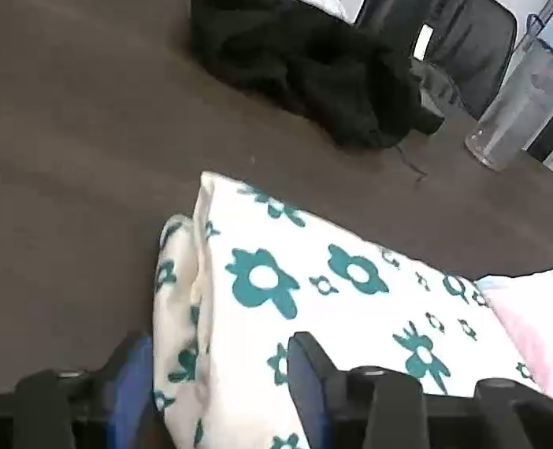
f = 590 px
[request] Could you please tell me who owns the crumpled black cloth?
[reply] Can't tell from the photo.
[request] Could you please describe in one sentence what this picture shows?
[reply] A folded white cloth with green flowers lies on a dark brown surface in front of a gripper, with a crumpled black cloth and a clear container farther back.
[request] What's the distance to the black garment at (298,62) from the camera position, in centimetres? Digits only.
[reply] 49.3
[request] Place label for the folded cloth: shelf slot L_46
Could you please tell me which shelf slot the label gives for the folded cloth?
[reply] Shelf slot L_46
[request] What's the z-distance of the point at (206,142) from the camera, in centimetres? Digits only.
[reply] 36.7
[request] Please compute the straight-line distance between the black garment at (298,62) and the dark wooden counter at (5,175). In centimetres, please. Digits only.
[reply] 30.8
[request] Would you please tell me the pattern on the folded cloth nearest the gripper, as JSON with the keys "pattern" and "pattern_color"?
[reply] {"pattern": "floral", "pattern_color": "green"}
